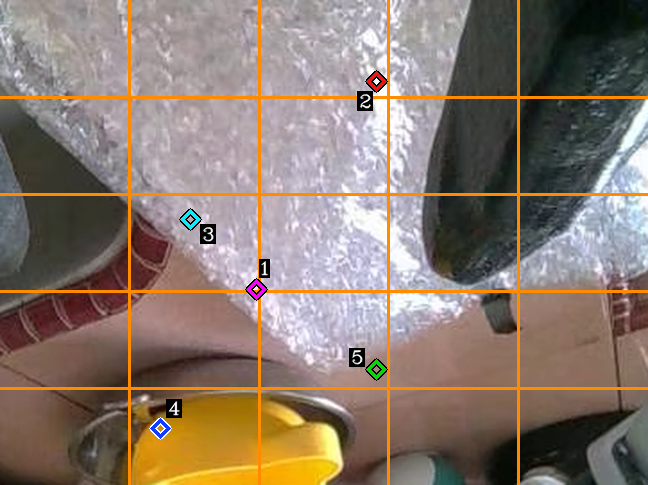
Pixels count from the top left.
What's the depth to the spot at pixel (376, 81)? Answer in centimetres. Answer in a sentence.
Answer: The spot at pixel (376, 81) is at a depth of 21.2 cm.
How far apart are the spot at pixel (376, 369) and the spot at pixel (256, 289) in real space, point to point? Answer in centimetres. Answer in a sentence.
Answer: distance from the spot at pixel (376, 369) to the spot at pixel (256, 289) is roughly 14.8 cm
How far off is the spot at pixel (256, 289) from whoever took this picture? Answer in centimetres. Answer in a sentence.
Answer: The spot at pixel (256, 289) lies at roughly 29.3 cm from the camera.
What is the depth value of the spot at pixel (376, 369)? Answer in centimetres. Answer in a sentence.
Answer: Seen from the camera, the spot at pixel (376, 369) lies at a depth of 41.8 cm.
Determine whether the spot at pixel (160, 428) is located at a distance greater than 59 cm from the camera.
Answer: nope
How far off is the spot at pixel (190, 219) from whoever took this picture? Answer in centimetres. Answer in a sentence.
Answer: The spot at pixel (190, 219) sits 24.5 cm from the camera.
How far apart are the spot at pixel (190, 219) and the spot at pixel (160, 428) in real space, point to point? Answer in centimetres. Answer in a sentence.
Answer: The segment joining the spot at pixel (190, 219) and the spot at pixel (160, 428) has a length of 15.6 cm.
